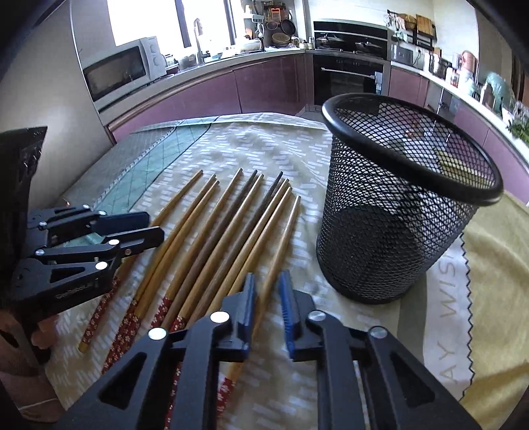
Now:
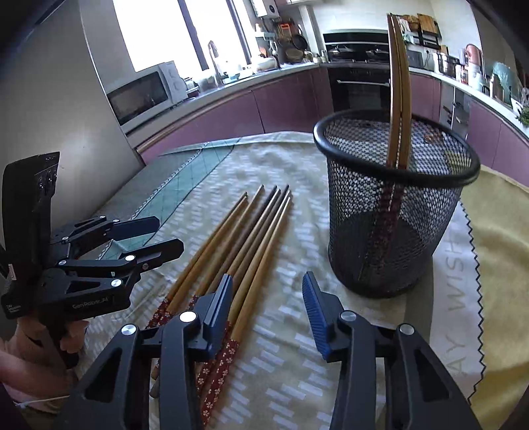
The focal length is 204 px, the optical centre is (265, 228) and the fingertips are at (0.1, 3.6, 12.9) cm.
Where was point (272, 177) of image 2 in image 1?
[251, 160]
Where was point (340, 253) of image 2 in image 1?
[332, 252]
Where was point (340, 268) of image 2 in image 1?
[331, 270]
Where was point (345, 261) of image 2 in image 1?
[337, 262]
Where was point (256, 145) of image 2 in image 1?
[235, 124]
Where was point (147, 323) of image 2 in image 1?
[116, 328]
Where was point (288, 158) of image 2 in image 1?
[270, 140]
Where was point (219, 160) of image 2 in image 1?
[194, 140]
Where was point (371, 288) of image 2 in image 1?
[366, 294]
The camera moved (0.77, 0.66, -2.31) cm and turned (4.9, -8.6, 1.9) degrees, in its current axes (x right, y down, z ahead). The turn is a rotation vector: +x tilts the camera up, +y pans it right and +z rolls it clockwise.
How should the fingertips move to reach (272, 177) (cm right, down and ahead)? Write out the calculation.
In image 1: (251, 160)
Lens distortion: small
With the camera's turn undone = (251, 160) rotated by (-4.9, 8.6, -1.9) degrees = (280, 179)
Parallax in x = 280 - 272 = 8 px, too small to triangulate
Depth ≈ 24.8 cm
Right of the camera ≈ 0.8 cm
Down from the camera ≈ -6.5 cm
From the fingertips = (right, down, depth) - fingertips = (0.8, -6.5, 24.8) - (0.1, 3.6, 12.9) = (0.7, -10.1, 11.9) cm
Between the fingers? no
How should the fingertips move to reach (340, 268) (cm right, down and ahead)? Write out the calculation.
In image 1: (331, 270)
Lens distortion: small
With the camera's turn undone = (331, 270) rotated by (-4.9, 8.6, -1.9) degrees = (371, 289)
Parallax in x = 371 - 340 = 31 px
Pixels from centre = 371 - 265 = 106 px
Depth = (focal length × move right - pixels from centre × move ahead) / parallax = (204 × 0.77 - 106 × (-2.31)) / 31 = (157.08 - (-244.86)) / 31 = 401.94 / 31 = 13.0 cm
Right of the camera ≈ 5.1 cm
Down from the camera ≈ 2.7 cm
From the fingertips = (right, down, depth) - fingertips = (5.1, 2.7, 13.0) - (0.1, 3.6, 12.9) = (5.0, -0.9, 0.1) cm
Between the fingers? maybe
